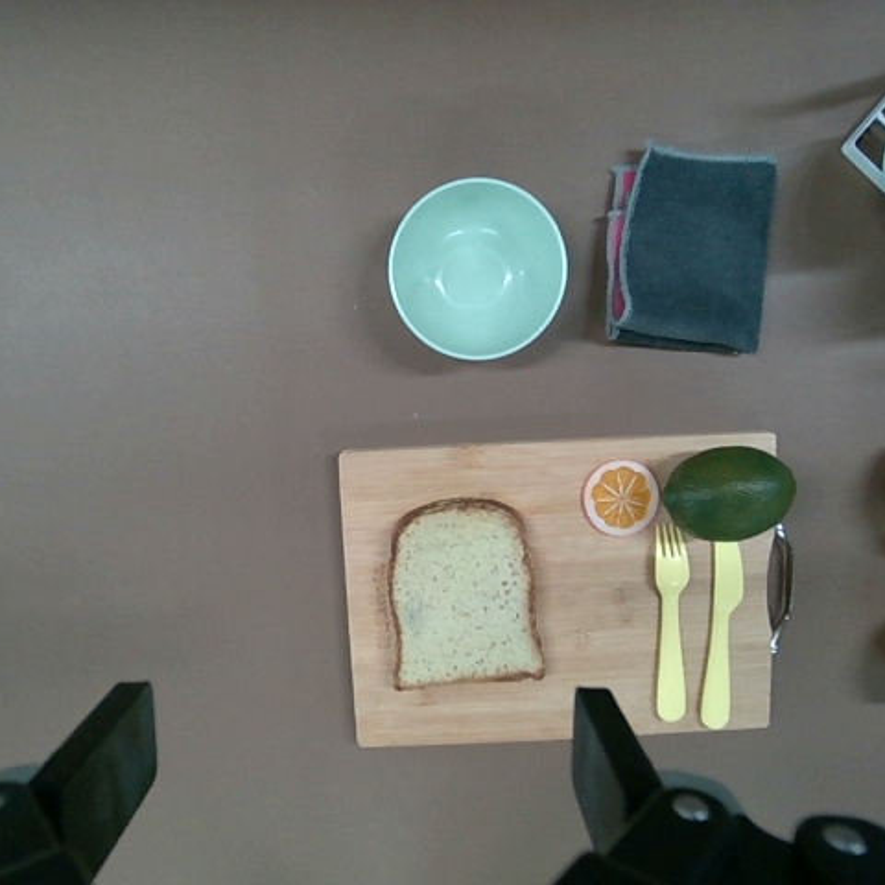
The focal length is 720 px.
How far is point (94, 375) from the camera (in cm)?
54.3
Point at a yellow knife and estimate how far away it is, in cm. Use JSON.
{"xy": [727, 552], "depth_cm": 53.9}
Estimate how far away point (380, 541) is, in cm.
54.4
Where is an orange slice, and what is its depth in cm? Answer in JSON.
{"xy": [620, 496], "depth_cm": 53.4}
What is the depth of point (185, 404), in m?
0.545
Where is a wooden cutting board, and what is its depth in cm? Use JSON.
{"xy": [600, 600], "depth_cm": 54.9}
